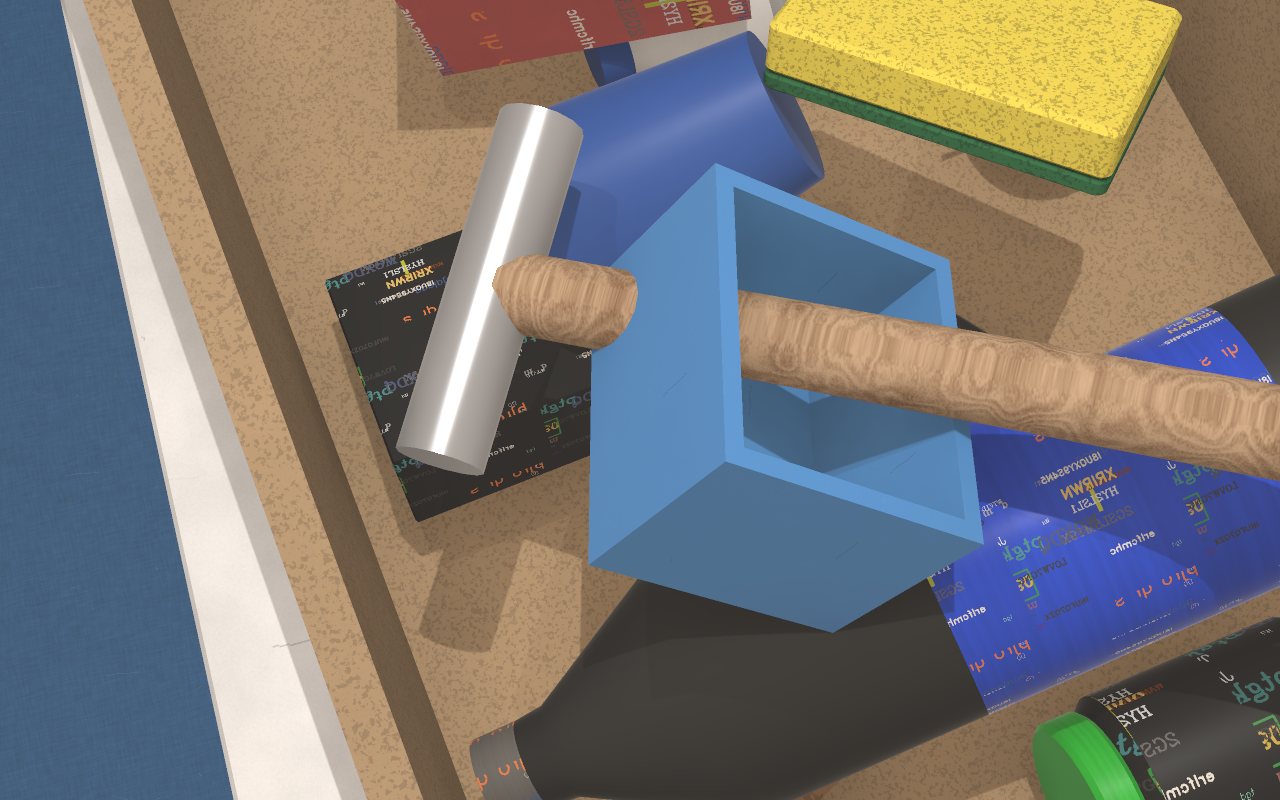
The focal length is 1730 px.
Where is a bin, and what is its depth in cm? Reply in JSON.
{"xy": [689, 420], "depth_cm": 44.8}
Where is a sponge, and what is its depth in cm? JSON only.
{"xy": [985, 74], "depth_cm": 52.7}
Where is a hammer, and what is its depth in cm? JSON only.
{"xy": [785, 342], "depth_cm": 48.1}
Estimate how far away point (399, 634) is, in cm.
60.9
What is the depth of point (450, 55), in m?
0.664
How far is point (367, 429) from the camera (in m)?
0.674
